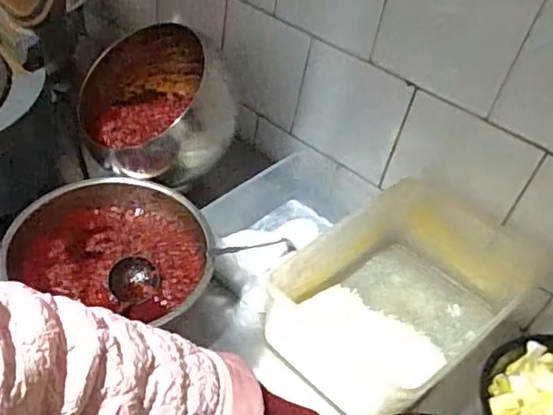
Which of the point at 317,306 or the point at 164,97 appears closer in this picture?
the point at 317,306

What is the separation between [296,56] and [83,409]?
0.619 metres

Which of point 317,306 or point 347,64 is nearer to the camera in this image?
point 317,306

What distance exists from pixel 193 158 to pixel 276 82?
0.182m

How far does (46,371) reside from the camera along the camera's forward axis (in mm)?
303

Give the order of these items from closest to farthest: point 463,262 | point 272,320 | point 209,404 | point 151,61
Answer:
point 209,404 → point 272,320 → point 463,262 → point 151,61

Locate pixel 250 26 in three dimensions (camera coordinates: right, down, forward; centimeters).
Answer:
(-3.9, -23.9, 83.6)

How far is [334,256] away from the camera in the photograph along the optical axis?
73.9 cm

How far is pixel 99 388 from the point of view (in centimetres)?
33.2

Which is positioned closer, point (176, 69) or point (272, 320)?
point (272, 320)

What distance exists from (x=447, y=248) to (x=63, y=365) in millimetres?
579

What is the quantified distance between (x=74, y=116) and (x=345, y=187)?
15.47 inches

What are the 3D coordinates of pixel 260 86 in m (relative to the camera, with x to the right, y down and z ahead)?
(-0.027, -0.169, 0.876)

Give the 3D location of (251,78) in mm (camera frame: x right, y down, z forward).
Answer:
(-39, -178, 866)

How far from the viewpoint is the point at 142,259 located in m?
0.695

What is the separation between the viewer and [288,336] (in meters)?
0.708

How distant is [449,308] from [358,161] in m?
0.272

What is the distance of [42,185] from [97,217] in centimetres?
8.0

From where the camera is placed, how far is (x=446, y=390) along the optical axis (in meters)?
0.734

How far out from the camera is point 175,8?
3.712 ft

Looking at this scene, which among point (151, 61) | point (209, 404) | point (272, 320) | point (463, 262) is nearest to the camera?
point (209, 404)

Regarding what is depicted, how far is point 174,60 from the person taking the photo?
2.866 feet

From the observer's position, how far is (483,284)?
0.786 meters
